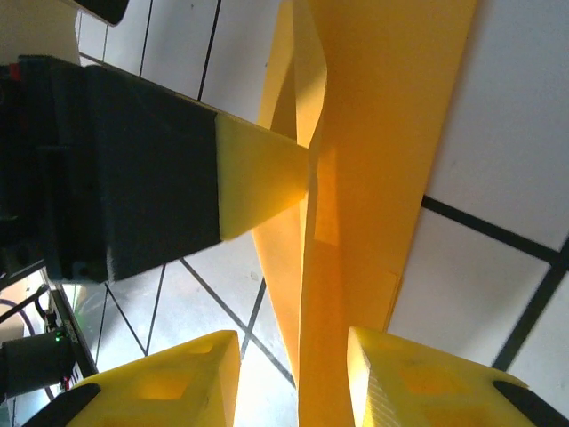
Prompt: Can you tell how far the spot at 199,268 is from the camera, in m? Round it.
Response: 0.22 meters from the camera.

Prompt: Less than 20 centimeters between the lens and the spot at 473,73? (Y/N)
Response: Y

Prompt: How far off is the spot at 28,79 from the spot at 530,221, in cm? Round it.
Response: The distance is about 14 centimeters.

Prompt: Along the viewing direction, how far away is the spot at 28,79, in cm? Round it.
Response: It's about 9 centimeters away.

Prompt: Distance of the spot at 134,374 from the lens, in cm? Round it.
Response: Estimated at 7 centimeters.

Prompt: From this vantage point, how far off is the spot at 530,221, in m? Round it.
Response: Somewhere near 0.10 meters.

